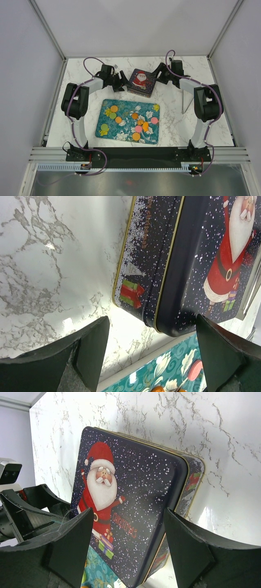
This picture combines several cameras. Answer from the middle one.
<question>what's the forward distance to the tin at [198, 253] from the fingertips along the approach axis</question>
<answer>2.0 centimetres.</answer>
<question>please estimate depth for the pink cookie at [194, 369]</question>
<answer>36.4 centimetres.</answer>
<question>By how much, and which way, is the pink cookie at [194, 369] off to the side of the gripper?</question>
<answer>Right 8.3 centimetres.</answer>
